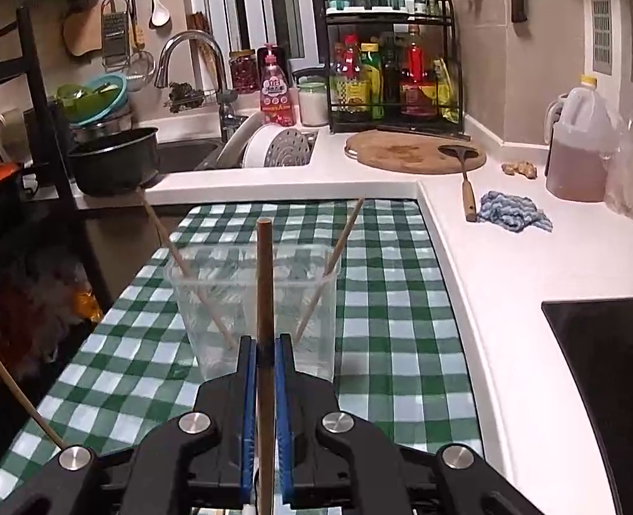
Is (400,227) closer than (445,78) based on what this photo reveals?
Yes

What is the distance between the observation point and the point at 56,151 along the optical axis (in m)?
0.733

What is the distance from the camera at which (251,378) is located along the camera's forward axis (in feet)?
0.327

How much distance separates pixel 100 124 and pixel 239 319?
1125mm

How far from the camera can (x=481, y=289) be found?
440 millimetres

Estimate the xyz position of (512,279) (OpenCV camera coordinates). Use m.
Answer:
(0.254, 0.029, 0.453)

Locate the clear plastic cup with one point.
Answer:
(229,301)

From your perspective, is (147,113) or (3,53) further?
(147,113)

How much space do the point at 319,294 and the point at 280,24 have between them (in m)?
1.227

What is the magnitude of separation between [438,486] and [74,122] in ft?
4.429

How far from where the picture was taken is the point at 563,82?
68.7 cm

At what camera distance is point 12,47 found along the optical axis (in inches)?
32.82

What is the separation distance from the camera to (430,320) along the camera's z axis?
1.582 feet

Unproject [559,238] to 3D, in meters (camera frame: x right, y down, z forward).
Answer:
(0.396, -0.029, 0.537)

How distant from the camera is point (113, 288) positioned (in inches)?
38.38

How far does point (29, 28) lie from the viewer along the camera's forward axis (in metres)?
0.569

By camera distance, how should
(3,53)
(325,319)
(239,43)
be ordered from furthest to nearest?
(239,43) → (3,53) → (325,319)

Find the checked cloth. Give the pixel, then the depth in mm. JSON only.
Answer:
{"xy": [391, 334], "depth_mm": 463}

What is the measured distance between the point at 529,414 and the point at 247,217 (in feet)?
2.035
